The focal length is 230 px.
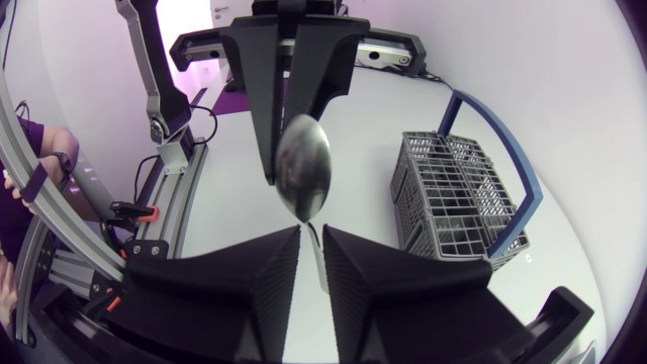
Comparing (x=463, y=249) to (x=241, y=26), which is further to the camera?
(x=463, y=249)

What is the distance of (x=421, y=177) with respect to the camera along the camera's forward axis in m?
0.269

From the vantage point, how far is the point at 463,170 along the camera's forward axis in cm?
27.4

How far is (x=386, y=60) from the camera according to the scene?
0.126m

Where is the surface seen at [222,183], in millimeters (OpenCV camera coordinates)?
(-181, 26, 430)

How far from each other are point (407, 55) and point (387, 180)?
0.334 metres

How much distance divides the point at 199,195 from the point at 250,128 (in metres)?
0.236

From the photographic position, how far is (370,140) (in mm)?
528

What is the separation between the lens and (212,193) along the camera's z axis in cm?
41.1

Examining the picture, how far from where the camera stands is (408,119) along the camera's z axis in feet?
1.983

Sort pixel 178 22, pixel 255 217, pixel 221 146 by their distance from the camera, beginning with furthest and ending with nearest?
pixel 178 22
pixel 221 146
pixel 255 217

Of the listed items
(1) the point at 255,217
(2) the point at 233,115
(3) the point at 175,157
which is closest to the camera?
(1) the point at 255,217

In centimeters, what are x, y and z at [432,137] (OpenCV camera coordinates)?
(19.0, -5.4, 33.4)

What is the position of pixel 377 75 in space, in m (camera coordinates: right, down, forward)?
(0.261, -0.394, 0.870)

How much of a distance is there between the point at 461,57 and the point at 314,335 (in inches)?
39.22

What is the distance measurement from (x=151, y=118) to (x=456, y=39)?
1.043m

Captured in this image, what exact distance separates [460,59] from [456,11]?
0.210 metres

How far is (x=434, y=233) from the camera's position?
0.702ft

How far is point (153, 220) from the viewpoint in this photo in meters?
0.312

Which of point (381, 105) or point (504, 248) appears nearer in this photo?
point (504, 248)

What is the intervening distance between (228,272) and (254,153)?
47.4cm

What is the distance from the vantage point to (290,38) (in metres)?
0.118

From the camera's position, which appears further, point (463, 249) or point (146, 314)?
point (463, 249)
